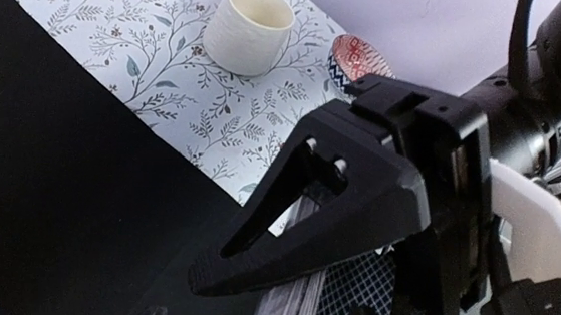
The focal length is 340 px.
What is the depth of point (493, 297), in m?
0.071
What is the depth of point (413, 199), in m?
0.080
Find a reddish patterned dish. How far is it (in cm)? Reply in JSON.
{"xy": [356, 62], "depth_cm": 52.7}
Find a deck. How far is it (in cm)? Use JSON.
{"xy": [341, 310], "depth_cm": 10.8}
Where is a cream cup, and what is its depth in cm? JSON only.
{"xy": [249, 27], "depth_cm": 37.1}
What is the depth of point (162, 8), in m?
0.436
